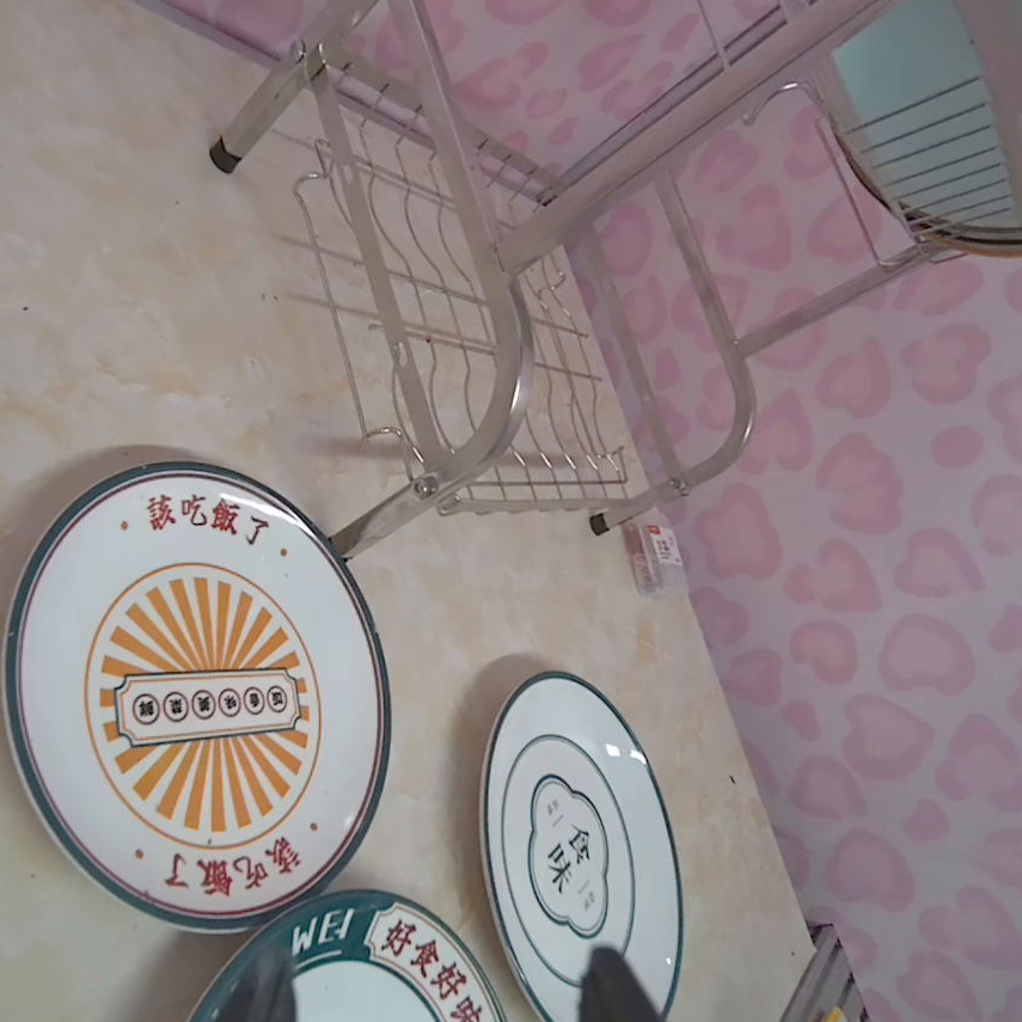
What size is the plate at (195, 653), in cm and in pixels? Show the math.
Actual size ≈ 17.4 cm
Opposite edges: (83, 494), (307, 895)
Apparent size = √((307 − 83)² + (895 − 494)²) = 459 px
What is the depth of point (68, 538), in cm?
30.2
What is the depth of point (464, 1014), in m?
0.37
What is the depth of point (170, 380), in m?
0.38
